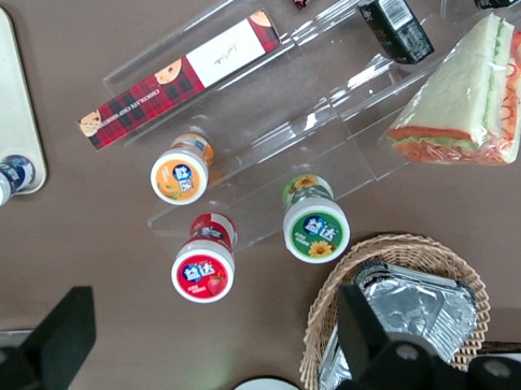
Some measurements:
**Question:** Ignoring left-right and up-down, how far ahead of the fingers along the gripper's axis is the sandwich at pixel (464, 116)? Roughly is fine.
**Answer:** 16cm

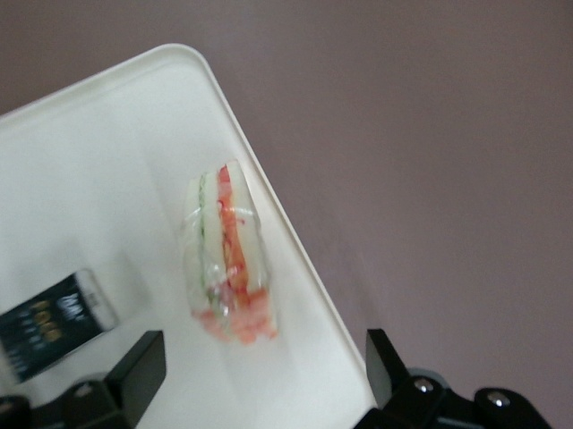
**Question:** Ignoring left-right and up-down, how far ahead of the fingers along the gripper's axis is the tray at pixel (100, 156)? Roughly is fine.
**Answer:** 16cm

